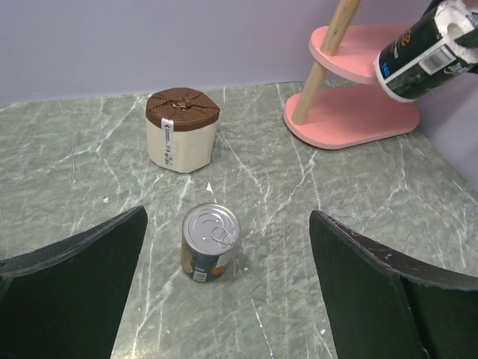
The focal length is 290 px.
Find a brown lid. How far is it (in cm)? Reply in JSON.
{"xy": [181, 105], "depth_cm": 49.0}
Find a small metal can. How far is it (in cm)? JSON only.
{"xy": [211, 231], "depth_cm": 36.8}
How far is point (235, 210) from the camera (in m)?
0.519
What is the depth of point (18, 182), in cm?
47.6
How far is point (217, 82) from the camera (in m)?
0.723
